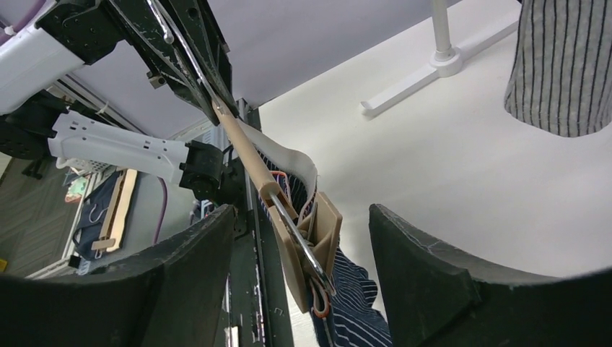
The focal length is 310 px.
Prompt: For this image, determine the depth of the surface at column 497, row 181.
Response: Its depth is about 45.0 centimeters.

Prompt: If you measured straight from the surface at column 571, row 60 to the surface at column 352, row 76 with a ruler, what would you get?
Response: ~51.3 centimeters

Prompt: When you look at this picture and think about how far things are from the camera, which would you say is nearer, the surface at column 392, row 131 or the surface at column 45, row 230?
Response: Going with the surface at column 392, row 131.

